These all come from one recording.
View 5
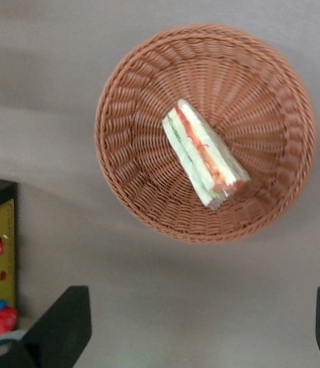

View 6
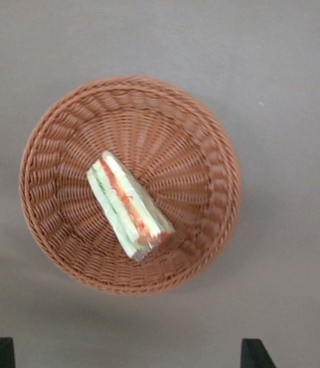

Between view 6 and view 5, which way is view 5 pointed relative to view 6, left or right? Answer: left
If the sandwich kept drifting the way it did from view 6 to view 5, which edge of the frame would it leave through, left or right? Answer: right
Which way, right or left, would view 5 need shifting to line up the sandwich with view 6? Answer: left
